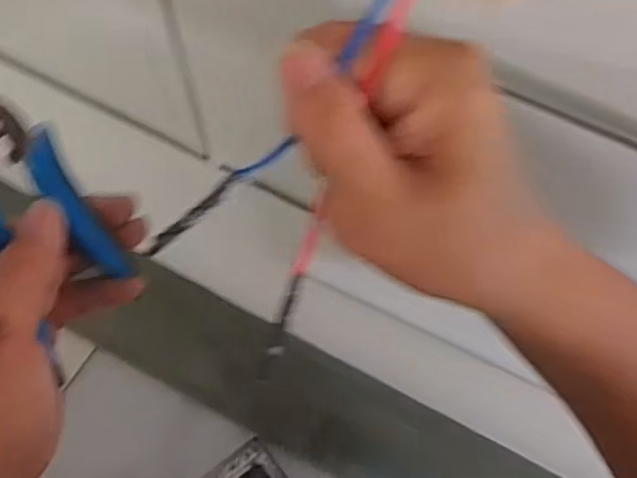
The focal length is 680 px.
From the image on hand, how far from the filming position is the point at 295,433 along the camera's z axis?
0.718 m

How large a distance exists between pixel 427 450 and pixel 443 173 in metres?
0.531

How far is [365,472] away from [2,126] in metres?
0.568

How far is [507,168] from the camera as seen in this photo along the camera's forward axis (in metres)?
0.246

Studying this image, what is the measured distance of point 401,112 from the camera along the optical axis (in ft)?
0.767

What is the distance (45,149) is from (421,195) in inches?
6.31

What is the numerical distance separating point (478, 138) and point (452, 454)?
533 millimetres

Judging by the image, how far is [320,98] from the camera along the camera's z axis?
230mm

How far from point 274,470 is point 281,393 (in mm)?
82

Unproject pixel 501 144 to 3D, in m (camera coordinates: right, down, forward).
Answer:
(0.060, -0.031, 0.242)

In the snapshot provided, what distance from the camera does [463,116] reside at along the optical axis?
0.766 feet

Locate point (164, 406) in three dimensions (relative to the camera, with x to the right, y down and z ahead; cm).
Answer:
(-17.1, 18.7, 72.8)

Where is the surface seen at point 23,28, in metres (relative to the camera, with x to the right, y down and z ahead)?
(-0.452, -0.323, 1.005)

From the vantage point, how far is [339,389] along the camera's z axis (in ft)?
2.335

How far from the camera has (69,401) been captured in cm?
71.7

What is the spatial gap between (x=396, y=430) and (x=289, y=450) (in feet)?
0.375

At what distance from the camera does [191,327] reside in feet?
2.533

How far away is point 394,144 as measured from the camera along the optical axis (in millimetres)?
238
